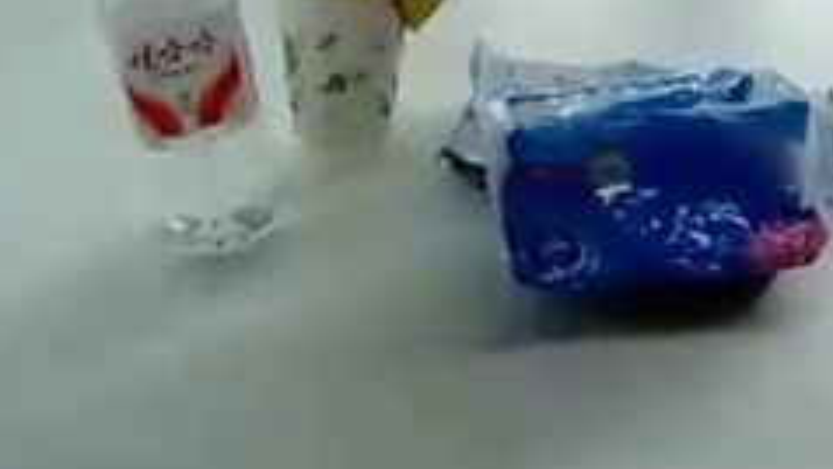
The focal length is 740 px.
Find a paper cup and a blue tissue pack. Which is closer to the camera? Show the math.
Paper cup: pixel (337, 26), depth ≈ 33.0 cm
Blue tissue pack: pixel (642, 180), depth ≈ 27.7 cm
Comparison: 27.7 < 33.0
Closer: blue tissue pack
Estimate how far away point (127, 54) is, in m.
0.261
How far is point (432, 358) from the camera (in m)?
0.266
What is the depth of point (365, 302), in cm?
29.3
